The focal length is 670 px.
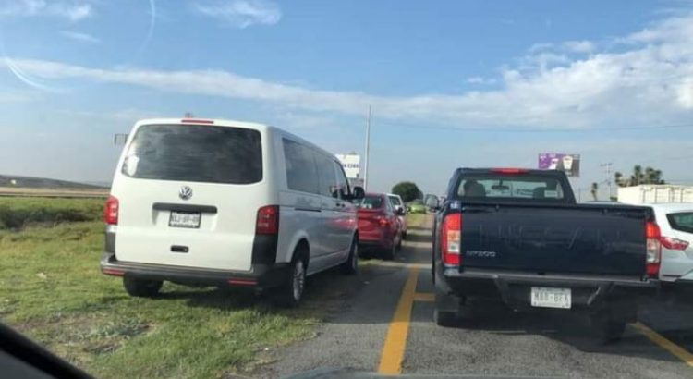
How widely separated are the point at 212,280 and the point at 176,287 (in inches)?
82.6

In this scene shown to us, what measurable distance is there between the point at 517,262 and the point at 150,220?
3995 mm

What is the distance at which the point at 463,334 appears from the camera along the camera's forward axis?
712cm

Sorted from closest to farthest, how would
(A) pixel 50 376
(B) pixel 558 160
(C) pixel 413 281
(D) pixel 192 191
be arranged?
(A) pixel 50 376
(D) pixel 192 191
(C) pixel 413 281
(B) pixel 558 160

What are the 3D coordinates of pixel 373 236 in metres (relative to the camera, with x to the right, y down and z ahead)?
(0.59, 1.01, 14.48)

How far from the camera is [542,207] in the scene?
6.38 meters

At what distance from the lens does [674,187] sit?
164 feet

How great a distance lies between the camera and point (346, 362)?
5.81 m

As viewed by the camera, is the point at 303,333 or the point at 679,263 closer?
the point at 303,333

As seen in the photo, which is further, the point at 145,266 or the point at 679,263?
the point at 679,263

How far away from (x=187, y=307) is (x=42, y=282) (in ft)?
8.78

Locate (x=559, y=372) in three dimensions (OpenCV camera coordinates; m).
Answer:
(1.83, 1.57, 5.72)

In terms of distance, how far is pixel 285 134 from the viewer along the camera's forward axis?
26.5 ft

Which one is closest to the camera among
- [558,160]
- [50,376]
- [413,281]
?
[50,376]

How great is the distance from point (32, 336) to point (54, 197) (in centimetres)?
6286

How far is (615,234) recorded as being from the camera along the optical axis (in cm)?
626

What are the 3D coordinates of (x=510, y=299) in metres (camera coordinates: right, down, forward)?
(1.57, 1.05, 6.39)

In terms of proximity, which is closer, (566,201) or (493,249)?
(493,249)

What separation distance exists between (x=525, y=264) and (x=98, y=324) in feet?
14.0

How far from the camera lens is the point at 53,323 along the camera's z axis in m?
6.68

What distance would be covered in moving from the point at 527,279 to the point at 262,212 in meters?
2.84

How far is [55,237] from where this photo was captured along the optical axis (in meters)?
18.4

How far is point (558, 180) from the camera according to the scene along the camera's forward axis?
9.14 metres
